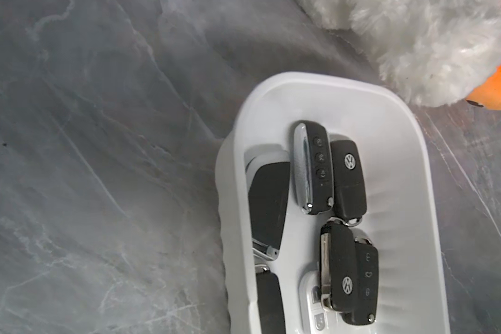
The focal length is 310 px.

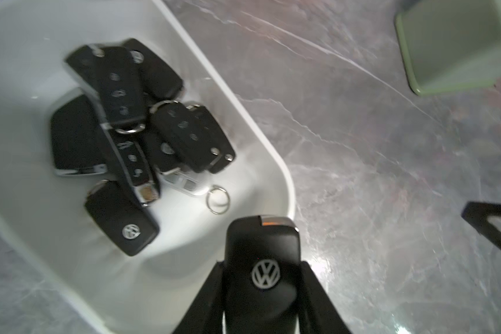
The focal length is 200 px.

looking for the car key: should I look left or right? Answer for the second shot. Left.
